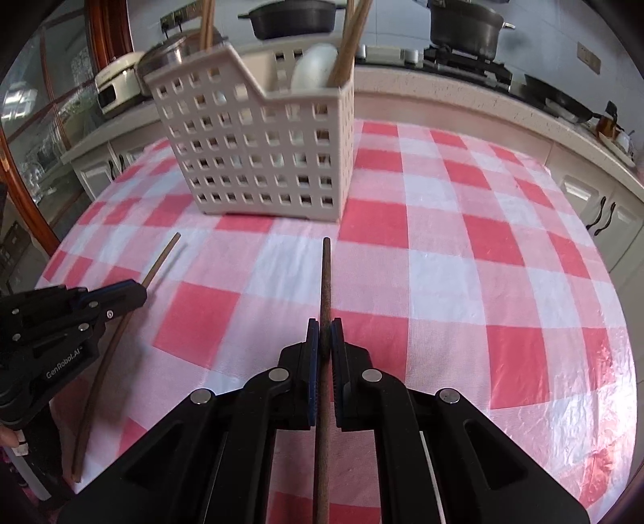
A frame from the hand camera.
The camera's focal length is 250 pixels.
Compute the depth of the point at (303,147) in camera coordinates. 15.1 cm.
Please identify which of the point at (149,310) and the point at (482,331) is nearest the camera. The point at (482,331).
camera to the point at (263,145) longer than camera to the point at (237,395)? Yep.
